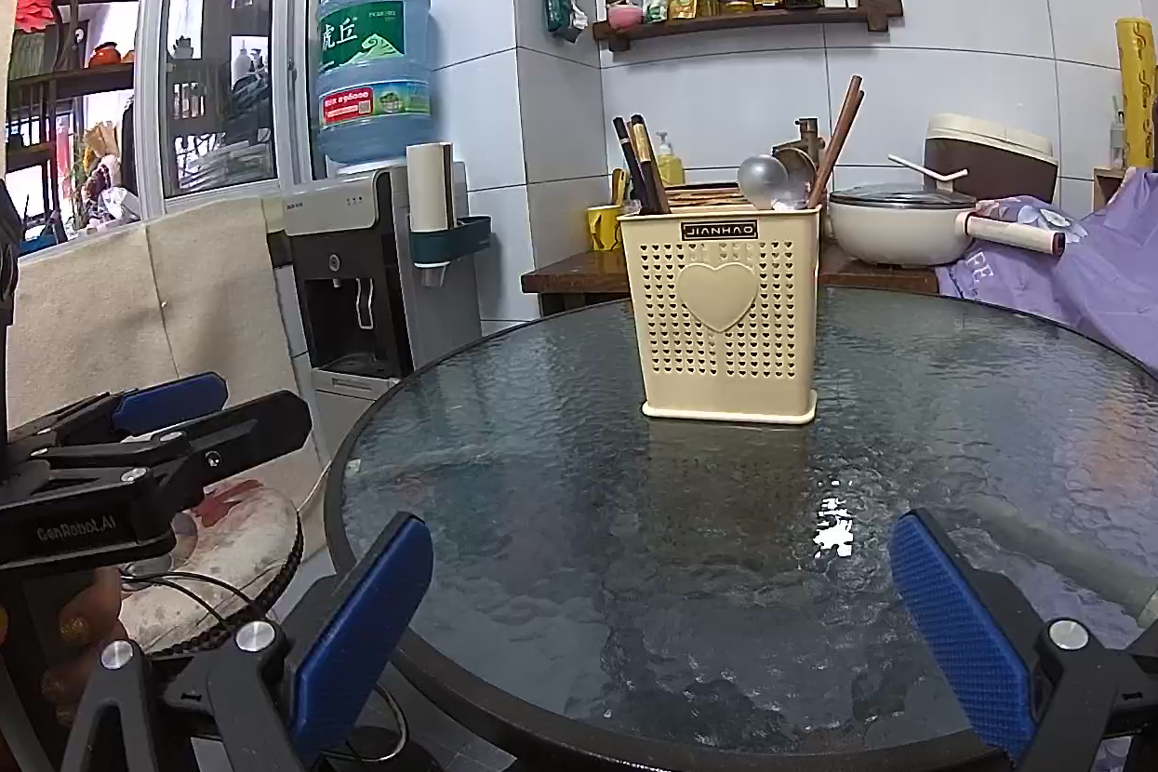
Let's figure out how wide the cream perforated utensil holder located at 718,283 is.
A. 0.519 metres B. 0.263 metres C. 0.068 metres D. 0.134 metres
D.

From this vantage point, how far off is the purple flowered cloth located at 1148,287?
A. 0.402 metres B. 0.643 metres C. 0.157 metres D. 0.251 metres
B.

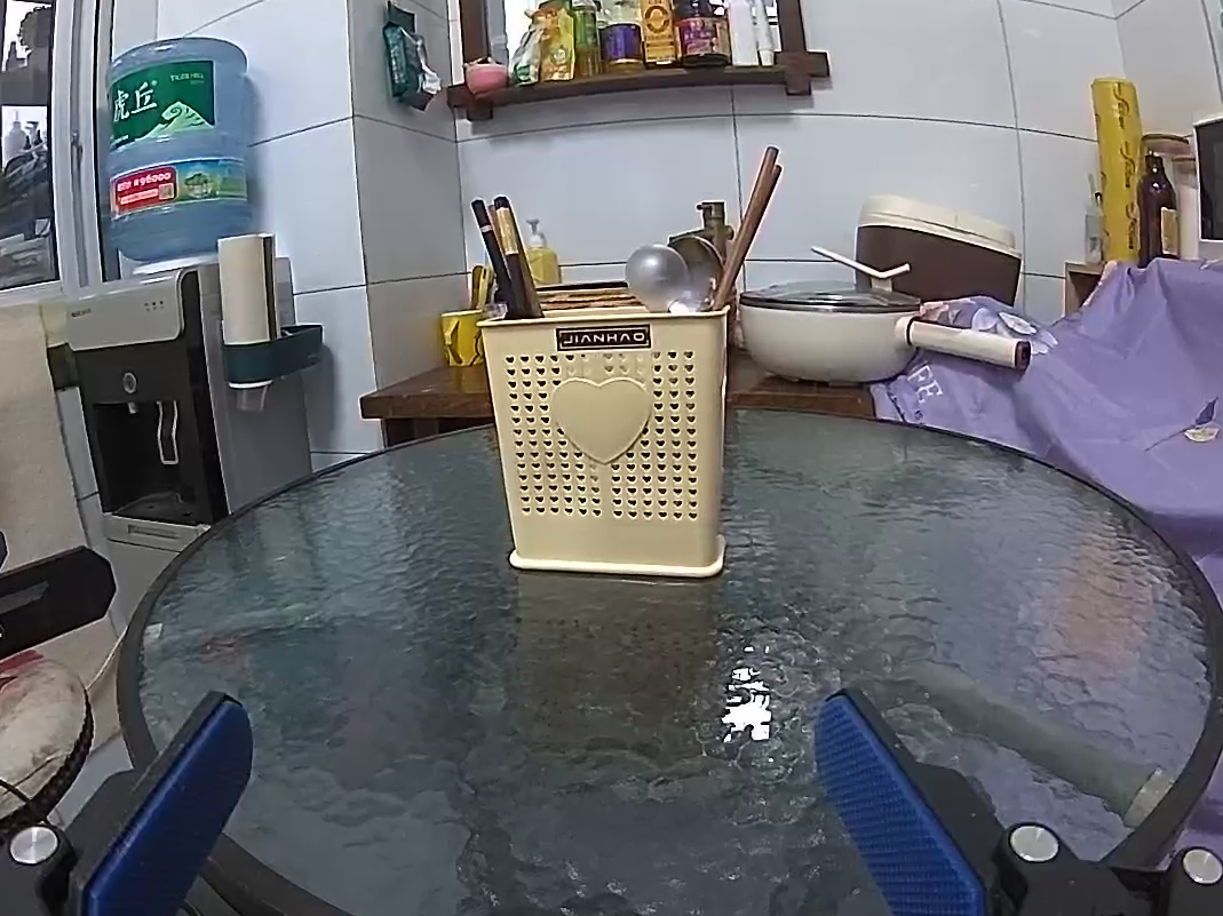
From this vantage point, how far off is the cream perforated utensil holder located at 603,400?
A. 0.190 metres B. 0.090 metres C. 0.837 metres D. 0.398 metres
D.

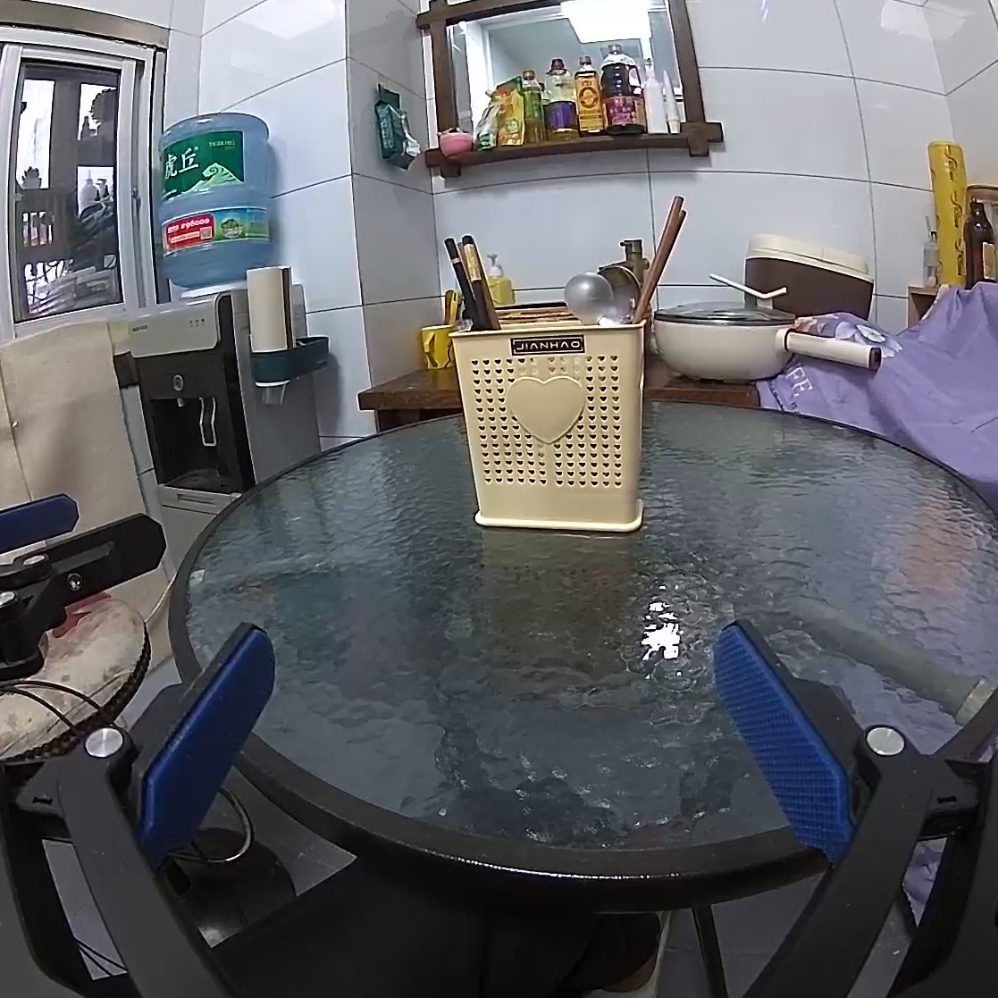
From this vantage point, how far off is the cream perforated utensil holder located at 549,395?
A. 0.187 metres B. 0.041 metres C. 0.399 metres D. 0.087 metres
C.

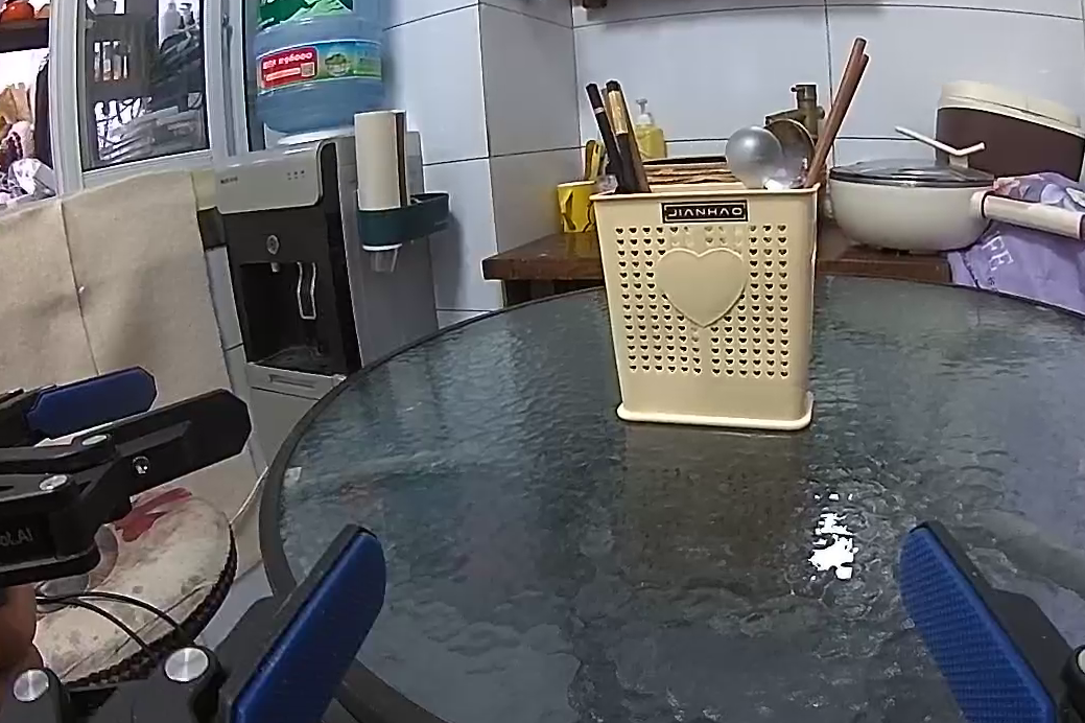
From this vantage point, how far off is the cream perforated utensil holder located at 706,273?
A. 0.237 metres B. 0.401 metres
B.

